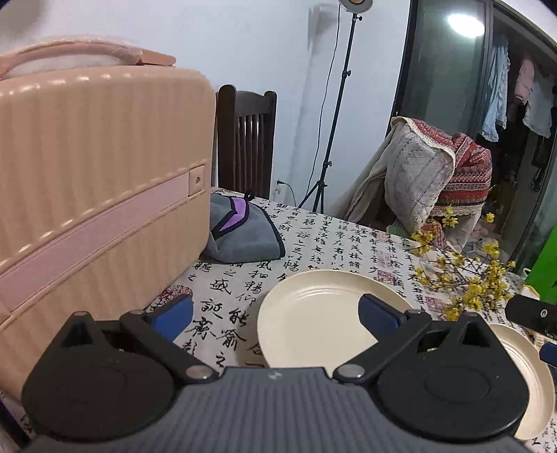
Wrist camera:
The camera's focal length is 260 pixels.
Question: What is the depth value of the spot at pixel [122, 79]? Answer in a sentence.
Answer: I'd say 13.1 cm.

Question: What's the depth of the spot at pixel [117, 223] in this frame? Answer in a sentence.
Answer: The spot at pixel [117, 223] sits about 17.4 cm away.

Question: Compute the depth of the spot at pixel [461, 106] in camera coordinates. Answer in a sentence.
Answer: It's roughly 138.0 cm from the lens.

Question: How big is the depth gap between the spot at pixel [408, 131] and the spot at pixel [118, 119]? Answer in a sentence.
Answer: The spot at pixel [408, 131] is farther by 71.9 cm.

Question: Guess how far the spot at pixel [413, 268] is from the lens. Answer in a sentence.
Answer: It's roughly 41.3 cm from the lens.

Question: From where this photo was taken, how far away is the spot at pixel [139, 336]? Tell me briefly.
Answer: 7.2 cm, roughly.

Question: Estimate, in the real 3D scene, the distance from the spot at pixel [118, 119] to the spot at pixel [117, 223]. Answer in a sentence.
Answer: My estimate is 7.8 cm.

